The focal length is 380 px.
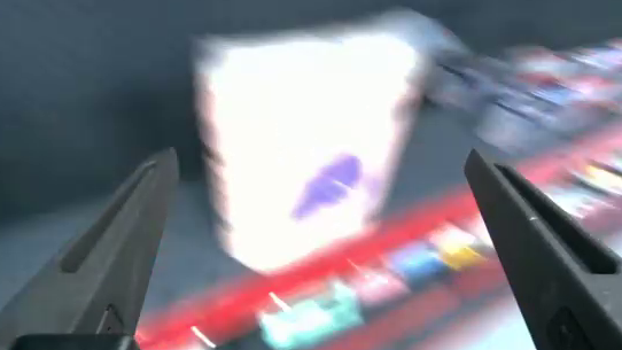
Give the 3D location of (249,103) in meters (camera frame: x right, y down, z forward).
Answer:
(-0.037, -0.043, 0.228)

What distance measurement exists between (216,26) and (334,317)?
1.789 ft

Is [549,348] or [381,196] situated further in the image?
[381,196]

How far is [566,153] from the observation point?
0.533 meters

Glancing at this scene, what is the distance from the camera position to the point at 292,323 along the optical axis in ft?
2.229

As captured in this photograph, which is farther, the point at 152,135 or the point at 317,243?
the point at 152,135

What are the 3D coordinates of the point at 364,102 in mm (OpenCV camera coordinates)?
(39, -52, 274)

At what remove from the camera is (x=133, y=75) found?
0.457 metres

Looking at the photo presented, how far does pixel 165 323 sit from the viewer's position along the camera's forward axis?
12.04 inches

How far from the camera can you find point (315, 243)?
1.177 ft

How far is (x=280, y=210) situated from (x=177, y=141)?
0.718 ft

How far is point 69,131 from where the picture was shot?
1.449 feet

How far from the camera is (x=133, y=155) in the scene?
43.2cm

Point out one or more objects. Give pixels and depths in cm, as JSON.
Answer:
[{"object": "white pack", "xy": [308, 146], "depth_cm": 27.3}]

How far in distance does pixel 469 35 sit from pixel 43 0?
28.03 inches

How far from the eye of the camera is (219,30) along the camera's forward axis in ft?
1.606

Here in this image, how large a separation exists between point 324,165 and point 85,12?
32.2 centimetres

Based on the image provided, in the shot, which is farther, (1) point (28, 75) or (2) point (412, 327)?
(2) point (412, 327)
